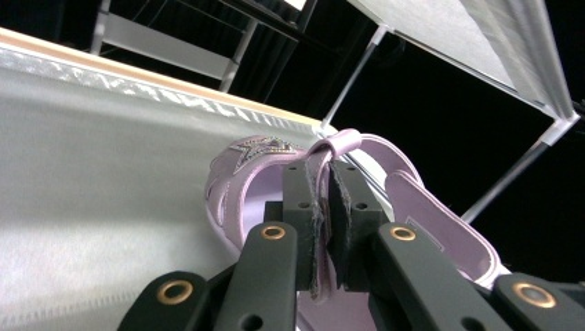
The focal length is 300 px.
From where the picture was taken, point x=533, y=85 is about 22.8 cm away.
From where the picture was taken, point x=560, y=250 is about 92.2 cm away.
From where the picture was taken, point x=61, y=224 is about 15.4 cm away.
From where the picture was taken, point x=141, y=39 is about 149.9 cm away.
